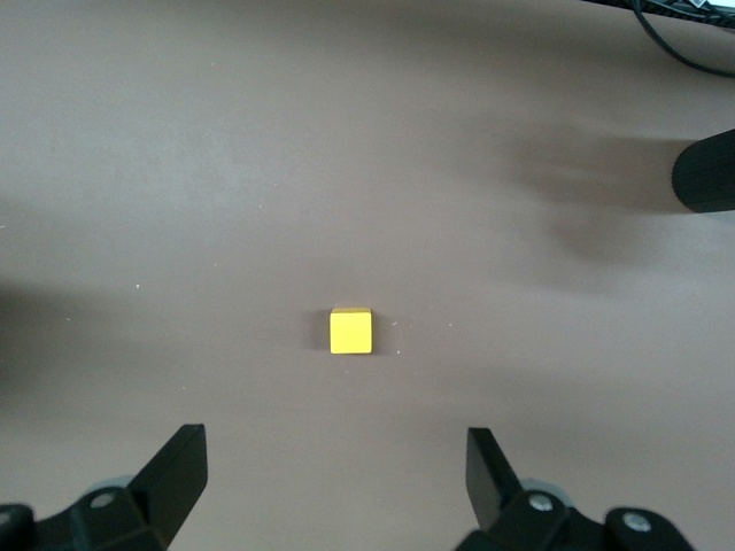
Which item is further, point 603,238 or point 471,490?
point 603,238

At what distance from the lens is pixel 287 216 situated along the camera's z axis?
0.581m

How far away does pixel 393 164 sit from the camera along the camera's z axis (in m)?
0.578

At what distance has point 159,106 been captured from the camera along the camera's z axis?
571mm

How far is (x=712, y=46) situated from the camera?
57.5 centimetres

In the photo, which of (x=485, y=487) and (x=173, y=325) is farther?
(x=173, y=325)

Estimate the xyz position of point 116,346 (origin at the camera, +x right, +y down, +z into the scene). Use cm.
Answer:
(-33.9, 9.2, 58.9)

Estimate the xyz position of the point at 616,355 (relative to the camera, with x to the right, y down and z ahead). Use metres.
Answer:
(0.332, 0.105, 0.596)

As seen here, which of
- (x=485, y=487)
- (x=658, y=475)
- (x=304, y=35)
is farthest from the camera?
(x=658, y=475)

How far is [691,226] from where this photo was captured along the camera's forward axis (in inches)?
23.11

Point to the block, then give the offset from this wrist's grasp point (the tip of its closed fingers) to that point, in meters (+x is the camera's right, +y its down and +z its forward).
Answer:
(350,331), offset (-0.013, 0.006, 0.378)

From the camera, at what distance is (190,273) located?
0.584 m

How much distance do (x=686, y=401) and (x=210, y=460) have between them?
653 millimetres

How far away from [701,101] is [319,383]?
24.65 inches

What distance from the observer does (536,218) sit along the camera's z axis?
58.4 centimetres

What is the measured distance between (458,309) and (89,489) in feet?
1.833

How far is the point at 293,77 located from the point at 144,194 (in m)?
0.247

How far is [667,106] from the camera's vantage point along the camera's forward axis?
578mm
